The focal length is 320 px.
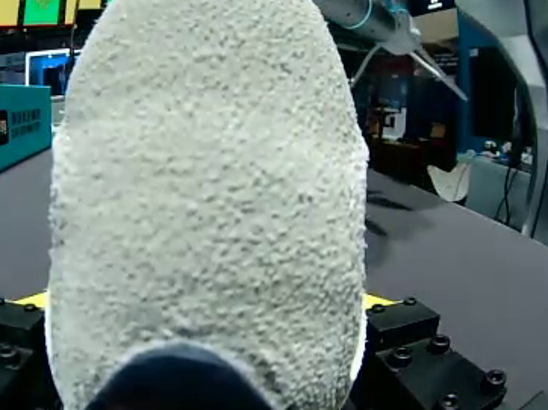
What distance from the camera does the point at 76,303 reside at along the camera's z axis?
1.91 inches

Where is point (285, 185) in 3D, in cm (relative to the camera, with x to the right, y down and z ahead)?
(0.2, -0.3, 5.6)

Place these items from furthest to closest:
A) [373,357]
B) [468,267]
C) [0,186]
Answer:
[0,186] > [468,267] > [373,357]

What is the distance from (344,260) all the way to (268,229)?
0.017 metres

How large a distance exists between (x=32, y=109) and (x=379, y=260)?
623 mm

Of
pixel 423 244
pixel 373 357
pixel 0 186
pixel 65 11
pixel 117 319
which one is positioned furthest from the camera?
pixel 65 11

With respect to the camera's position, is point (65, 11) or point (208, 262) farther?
point (65, 11)

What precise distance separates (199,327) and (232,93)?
0.041m

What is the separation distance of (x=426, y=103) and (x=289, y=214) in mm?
4177

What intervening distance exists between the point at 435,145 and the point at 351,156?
12.520 feet

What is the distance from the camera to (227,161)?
0.173ft

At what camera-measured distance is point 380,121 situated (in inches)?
119.33

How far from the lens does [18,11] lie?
3153 millimetres

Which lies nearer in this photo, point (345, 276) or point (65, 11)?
point (345, 276)

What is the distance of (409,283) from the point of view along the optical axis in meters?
0.193

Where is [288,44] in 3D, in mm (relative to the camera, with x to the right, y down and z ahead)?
(4, -32, 59)

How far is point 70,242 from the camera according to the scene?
0.163 feet

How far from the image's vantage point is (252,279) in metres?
0.053

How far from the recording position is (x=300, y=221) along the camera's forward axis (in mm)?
57

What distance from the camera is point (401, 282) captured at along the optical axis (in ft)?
0.641

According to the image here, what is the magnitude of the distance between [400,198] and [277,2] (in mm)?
364

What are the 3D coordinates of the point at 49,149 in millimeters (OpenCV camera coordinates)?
(-478, -113, 557)

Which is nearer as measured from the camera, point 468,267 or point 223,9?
point 223,9
